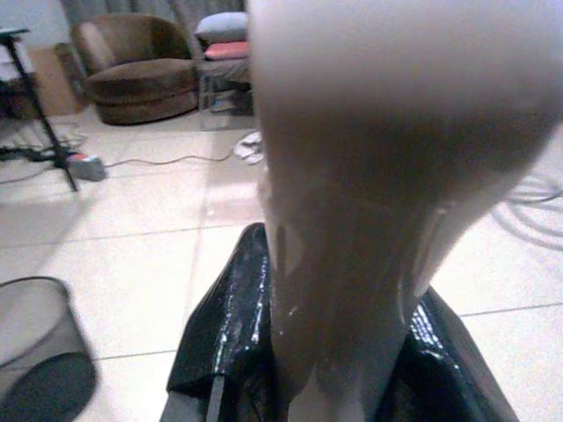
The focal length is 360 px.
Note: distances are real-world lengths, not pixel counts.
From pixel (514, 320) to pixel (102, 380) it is 978 millimeters.
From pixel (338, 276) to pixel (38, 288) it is 886 millimeters.
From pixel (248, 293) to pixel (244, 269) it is 5 millimeters.
